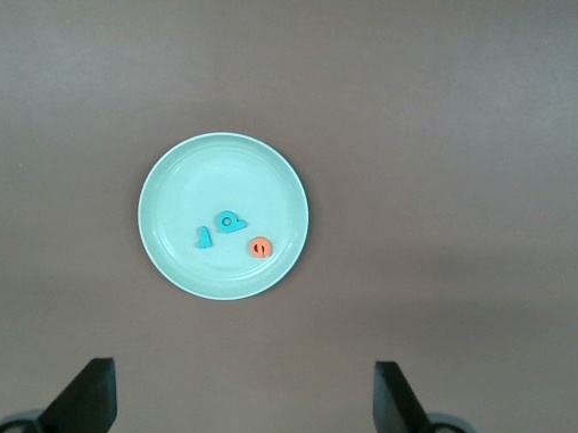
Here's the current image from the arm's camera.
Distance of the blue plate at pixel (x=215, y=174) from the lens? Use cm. 52 centimeters
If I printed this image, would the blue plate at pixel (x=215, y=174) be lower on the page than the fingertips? no
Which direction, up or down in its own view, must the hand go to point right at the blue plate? up
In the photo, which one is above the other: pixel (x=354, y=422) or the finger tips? the finger tips
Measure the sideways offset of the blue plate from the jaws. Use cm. 6 centimeters to the left
